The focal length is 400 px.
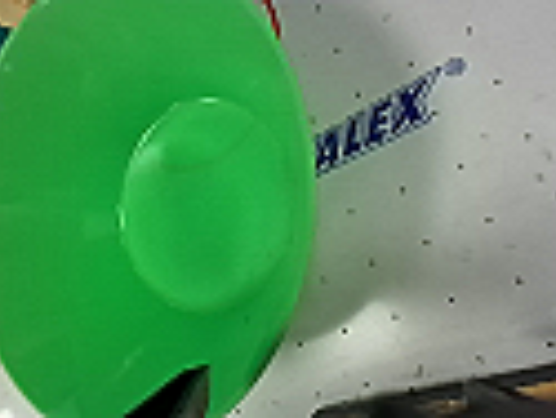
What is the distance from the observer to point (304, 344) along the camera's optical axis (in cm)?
20.2

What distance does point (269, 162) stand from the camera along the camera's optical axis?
0.214m

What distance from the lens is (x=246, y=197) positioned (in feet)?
0.724

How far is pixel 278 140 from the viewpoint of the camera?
0.209 m

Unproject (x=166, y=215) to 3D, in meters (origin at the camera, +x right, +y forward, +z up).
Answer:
(-0.069, 0.249, -0.004)

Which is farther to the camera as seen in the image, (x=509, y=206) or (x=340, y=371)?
(x=340, y=371)

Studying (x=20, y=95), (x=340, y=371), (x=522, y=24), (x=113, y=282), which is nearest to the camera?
(x=522, y=24)

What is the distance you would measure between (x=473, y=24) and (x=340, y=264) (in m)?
0.118

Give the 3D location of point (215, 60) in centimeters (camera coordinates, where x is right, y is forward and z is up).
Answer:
(-3.1, 20.2, 7.5)

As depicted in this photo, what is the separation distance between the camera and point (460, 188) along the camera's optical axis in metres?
0.168

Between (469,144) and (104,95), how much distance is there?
0.194m

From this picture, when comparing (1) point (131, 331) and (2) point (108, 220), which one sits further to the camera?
(2) point (108, 220)

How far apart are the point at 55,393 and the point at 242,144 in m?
0.155

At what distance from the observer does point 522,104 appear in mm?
158

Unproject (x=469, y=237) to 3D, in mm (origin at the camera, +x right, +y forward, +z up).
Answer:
(79, 166, -12)

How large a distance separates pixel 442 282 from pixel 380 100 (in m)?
0.086

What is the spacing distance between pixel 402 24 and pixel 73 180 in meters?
0.204

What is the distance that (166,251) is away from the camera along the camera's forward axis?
24.9 centimetres

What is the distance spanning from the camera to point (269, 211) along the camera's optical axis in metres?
0.214

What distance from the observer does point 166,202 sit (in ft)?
0.817

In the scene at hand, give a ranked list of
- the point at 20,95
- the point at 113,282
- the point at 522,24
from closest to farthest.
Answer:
the point at 522,24, the point at 20,95, the point at 113,282

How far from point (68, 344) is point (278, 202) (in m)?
0.137
